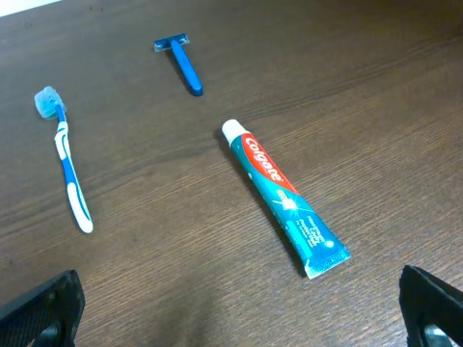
how far forward along the approach axis is the toothpaste tube located at (321, 250) relative to the finger tips
Reply in plain English.
Approximately 3.8 in.
Which side of the fingers is the toothpaste tube located at (321, 250) on, and how far over? Reply in plain English.
I'd say 2.3 in to the right.
